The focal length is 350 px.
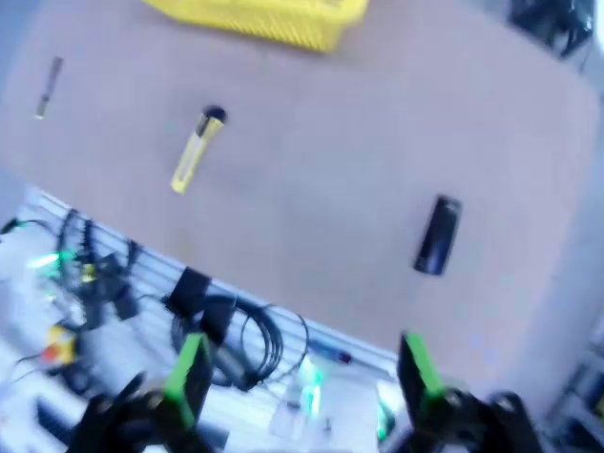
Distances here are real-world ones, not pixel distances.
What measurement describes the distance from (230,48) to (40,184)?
1.481 ft

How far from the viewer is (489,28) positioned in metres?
0.453

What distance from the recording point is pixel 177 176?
0.510 meters

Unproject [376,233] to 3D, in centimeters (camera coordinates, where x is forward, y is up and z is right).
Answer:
(50.3, -1.0, 11.0)

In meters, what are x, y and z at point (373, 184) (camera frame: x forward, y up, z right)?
(0.497, 0.062, 0.105)

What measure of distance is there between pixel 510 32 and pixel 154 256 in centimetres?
81.3

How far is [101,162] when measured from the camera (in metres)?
0.527

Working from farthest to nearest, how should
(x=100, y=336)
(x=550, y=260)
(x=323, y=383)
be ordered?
(x=100, y=336) > (x=323, y=383) > (x=550, y=260)

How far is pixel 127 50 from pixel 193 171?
0.271 metres

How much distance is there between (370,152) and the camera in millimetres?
493

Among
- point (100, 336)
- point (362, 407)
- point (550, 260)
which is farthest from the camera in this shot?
point (100, 336)

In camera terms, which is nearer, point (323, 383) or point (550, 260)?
point (550, 260)

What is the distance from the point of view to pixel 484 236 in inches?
19.27

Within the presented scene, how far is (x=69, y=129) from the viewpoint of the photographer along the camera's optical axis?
52.7 cm

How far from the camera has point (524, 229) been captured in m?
0.483

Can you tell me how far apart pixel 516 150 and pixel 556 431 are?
6.056 ft

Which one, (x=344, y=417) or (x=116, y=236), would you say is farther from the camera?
(x=116, y=236)

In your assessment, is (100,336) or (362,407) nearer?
(362,407)

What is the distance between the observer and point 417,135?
48.5 centimetres

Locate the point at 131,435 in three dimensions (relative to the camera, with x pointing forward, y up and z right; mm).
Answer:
(81, -62, -51)

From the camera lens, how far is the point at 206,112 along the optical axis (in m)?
0.496

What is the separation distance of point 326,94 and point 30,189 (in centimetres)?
78.1

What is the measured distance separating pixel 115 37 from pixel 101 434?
2.161ft
